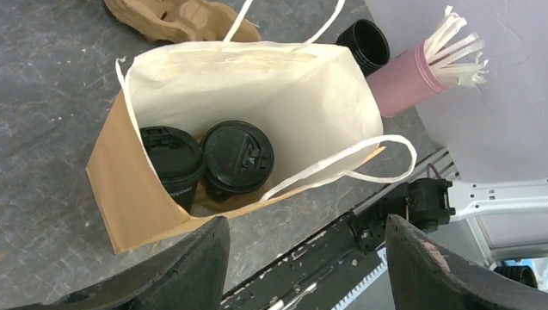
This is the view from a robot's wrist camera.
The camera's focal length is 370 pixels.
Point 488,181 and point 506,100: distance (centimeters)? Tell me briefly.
Close to 20.1 centimetres.
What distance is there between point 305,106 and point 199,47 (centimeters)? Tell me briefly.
roughly 17.1 centimetres
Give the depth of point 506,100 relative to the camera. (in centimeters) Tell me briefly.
I'd estimate 75.7 centimetres.
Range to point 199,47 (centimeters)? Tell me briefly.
Somewhere near 28.6 centimetres.
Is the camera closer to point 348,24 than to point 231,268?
no
